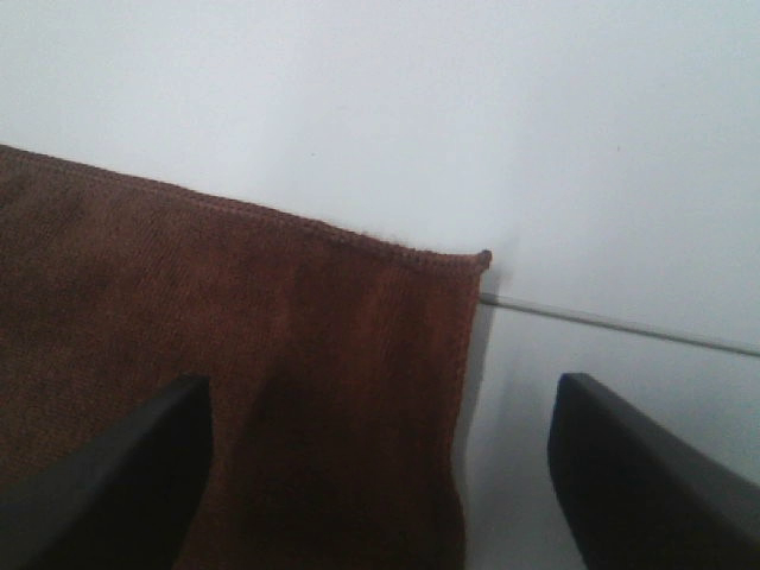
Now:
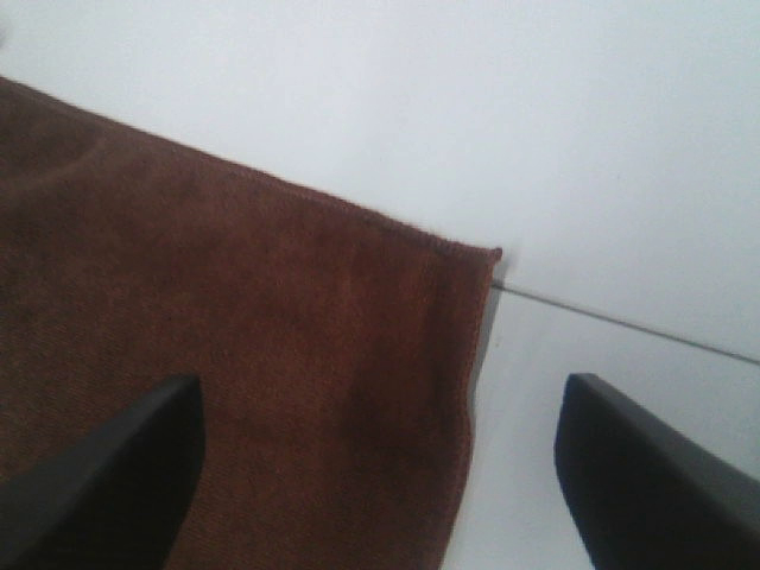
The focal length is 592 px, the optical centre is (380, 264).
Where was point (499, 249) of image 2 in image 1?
[487, 253]
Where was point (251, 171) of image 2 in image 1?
[159, 187]
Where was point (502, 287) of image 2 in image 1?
[495, 303]
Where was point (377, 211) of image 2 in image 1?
[321, 221]
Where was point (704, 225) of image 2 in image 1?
[753, 198]
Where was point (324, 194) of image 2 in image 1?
[253, 206]
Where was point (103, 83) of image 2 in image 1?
out of view
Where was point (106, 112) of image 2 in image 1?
out of view
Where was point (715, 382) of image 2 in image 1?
out of view
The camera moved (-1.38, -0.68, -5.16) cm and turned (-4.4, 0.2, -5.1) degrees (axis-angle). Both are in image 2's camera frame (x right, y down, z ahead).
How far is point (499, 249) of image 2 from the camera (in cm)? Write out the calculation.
In image 1: (487, 253)
Lens distortion: small
With the camera's turn undone = (487, 253) rotated by (4.4, -0.2, 5.1) degrees = (488, 217)
Shift in y = 217 − 249 = -32 px
Pixels from centre = 217 − 264 = -47 px
Depth = (focal length × move down − pixels from centre × move ahead) ÷ shift = (592 × (-0.68) − (-47) × (-5.16)) ÷ (-32) = (-402.56 − 242.52) ÷ (-32) = -645.08 ÷ (-32) = 20.2 cm
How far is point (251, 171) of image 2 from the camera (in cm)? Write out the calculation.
In image 1: (159, 187)
Lens distortion: small
With the camera's turn undone = (159, 187) rotated by (4.4, -0.2, 5.1) degrees = (163, 120)
Shift in x = 163 − 251 = -88 px
Pixels from centre = 163 − 380 = -217 px
Depth = (focal length × move right − pixels from centre × move ahead) ÷ shift = (592 × (-1.38) − (-217) × (-5.16)) ÷ (-88) = (-816.96 − 1119.72) ÷ (-88) = -1936.68 ÷ (-88) = 22.0 cm
